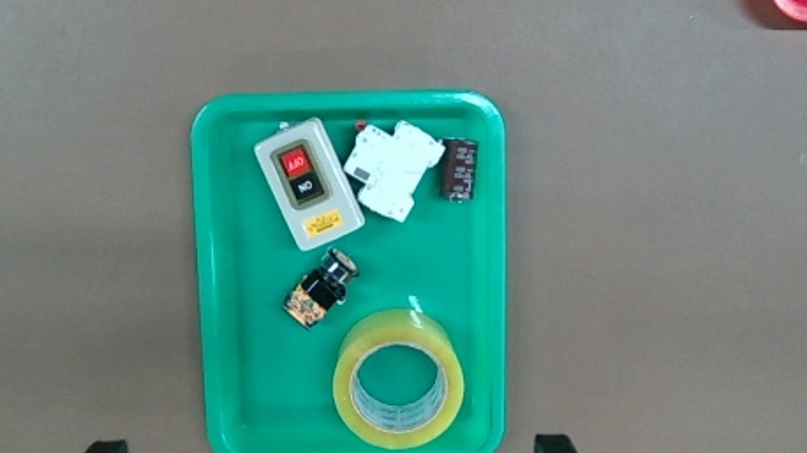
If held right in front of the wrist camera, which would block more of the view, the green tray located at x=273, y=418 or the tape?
the green tray

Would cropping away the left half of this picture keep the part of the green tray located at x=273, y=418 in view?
no

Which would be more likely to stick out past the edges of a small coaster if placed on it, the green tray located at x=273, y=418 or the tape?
the green tray

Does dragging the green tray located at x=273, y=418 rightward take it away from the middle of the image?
no

